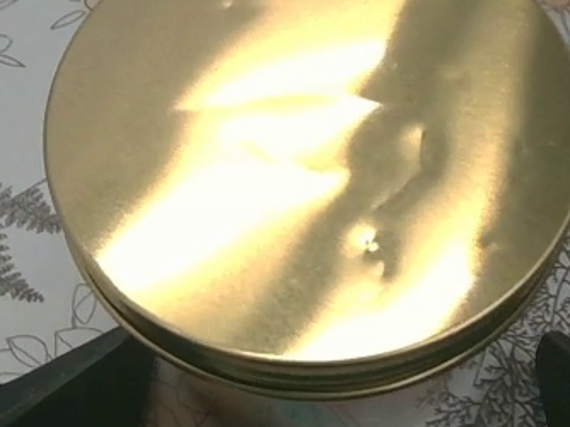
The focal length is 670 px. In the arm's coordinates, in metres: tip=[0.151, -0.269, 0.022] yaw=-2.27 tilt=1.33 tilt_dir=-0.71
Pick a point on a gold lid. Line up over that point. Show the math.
Gold lid: at (314, 135)
Spot straight below the gripper: (338, 346)
Error right in the picture ~ -0.008 m
Error up in the picture ~ 0.011 m
Picture right, in the arm's axes = (cos(yaw), sin(yaw)) = (cos(-2.27), sin(-2.27)) = (-0.644, -0.765)
Picture up, in the arm's axes = (-sin(yaw), cos(yaw)) = (0.765, -0.644)
Move = error right * picture right + error up * picture up = -0.008 * (-0.644, -0.765) + 0.011 * (0.765, -0.644) = (0.014, -0.001) m
New position = tip + move = (0.151, -0.269) + (0.014, -0.001) = (0.165, -0.270) m
Distance to move = sqrt(0.014**2 + (-0.001)**2) = 0.014 m
Lined up already (within 0.02 m)? 0.014 < 0.02, so yes
